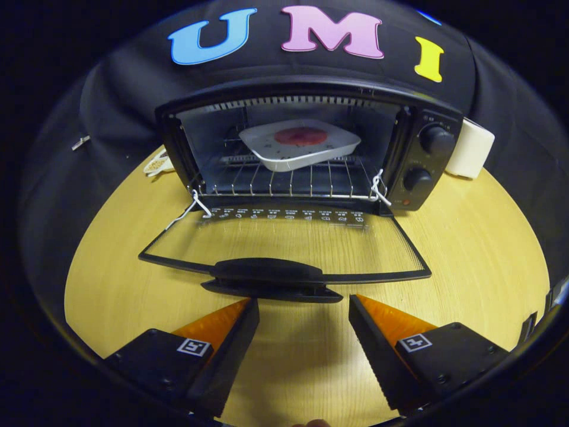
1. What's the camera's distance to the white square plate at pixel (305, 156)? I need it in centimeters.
23.3 cm
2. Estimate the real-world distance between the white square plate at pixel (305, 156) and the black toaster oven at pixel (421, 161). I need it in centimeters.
14.2 cm
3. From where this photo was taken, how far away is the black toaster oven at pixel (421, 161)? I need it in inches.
6.9 in
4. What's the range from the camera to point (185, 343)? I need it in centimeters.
6.4 cm
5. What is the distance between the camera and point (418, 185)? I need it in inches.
7.8 in
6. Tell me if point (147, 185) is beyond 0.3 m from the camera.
yes
